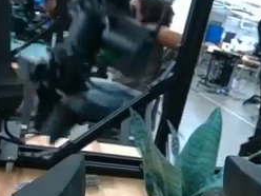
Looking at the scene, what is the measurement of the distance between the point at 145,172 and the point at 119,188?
11.29 inches

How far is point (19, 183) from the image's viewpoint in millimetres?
614

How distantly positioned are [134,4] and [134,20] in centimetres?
2.3

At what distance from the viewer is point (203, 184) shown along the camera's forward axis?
1.438 ft

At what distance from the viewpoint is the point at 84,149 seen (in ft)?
2.578

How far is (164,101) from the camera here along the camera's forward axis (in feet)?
2.262

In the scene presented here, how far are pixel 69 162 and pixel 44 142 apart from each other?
0.676m

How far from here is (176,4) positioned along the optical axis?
0.501 metres

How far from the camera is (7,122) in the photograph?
0.685m

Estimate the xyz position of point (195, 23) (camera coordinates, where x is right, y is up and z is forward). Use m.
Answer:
(0.127, 0.145, 0.675)

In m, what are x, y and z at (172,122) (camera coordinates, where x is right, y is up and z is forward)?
(0.085, -0.051, 0.695)

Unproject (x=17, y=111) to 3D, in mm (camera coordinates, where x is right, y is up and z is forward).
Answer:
(-220, -26, 665)

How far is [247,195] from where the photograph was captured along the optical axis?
8.8 cm

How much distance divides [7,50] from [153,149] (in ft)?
1.232

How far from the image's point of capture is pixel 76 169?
9.2 cm

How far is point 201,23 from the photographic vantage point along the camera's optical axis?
2.219 ft

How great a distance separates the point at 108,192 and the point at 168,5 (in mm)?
367
